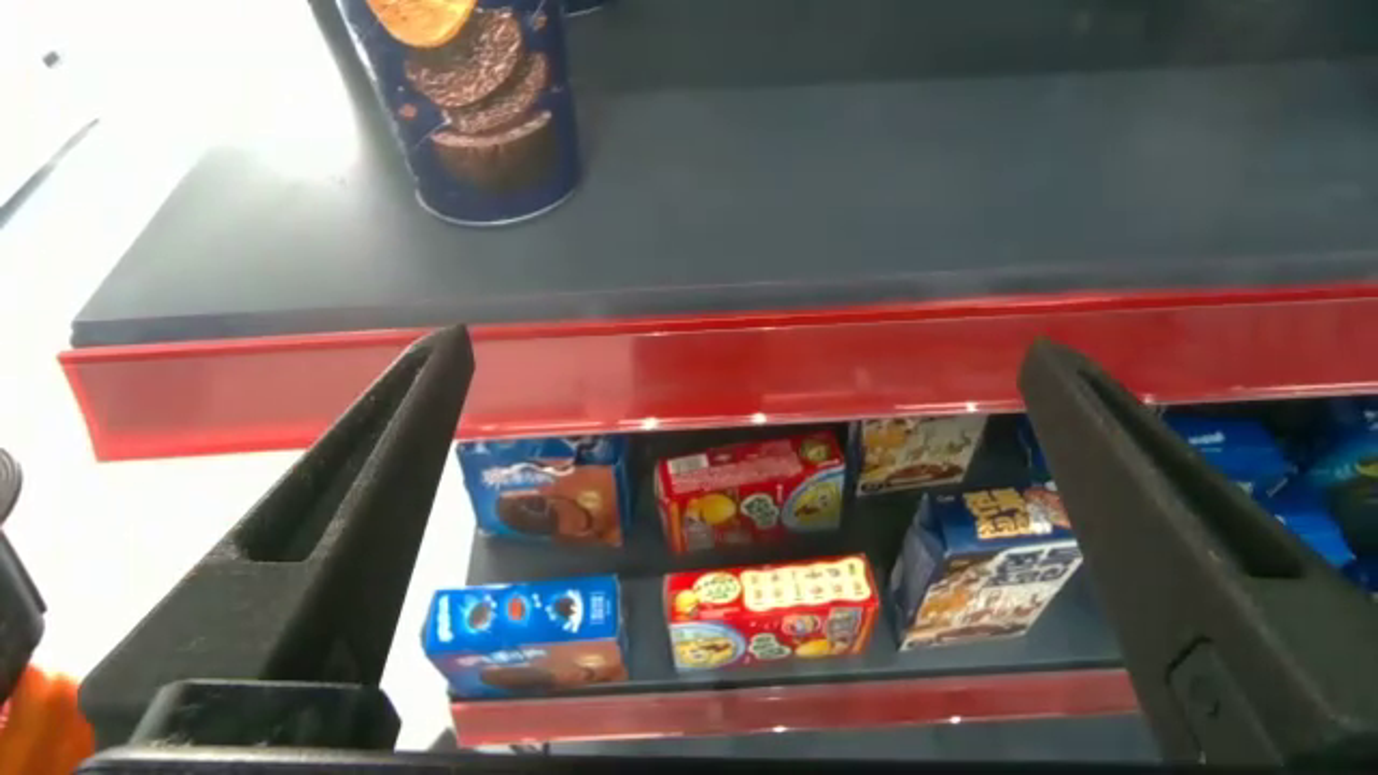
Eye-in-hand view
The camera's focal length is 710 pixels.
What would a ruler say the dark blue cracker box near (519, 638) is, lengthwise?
Looks like 13.3 centimeters.
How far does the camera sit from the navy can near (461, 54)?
About 21.1 centimeters from the camera.
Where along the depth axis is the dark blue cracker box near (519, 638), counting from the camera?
About 47.1 centimeters.
